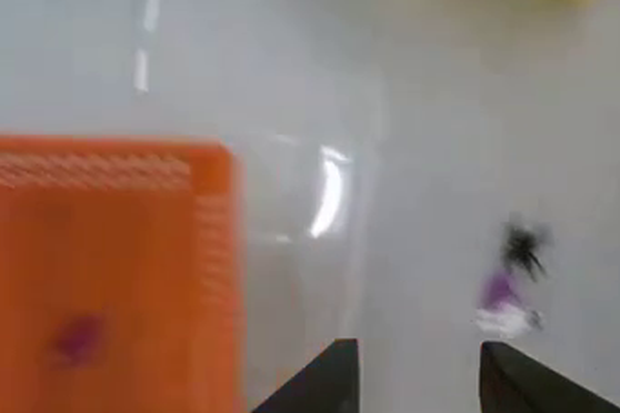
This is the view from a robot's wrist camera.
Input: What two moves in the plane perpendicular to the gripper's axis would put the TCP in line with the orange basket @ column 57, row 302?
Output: 0.146 metres left, 0.047 metres down
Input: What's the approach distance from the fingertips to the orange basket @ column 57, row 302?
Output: 0.137 metres
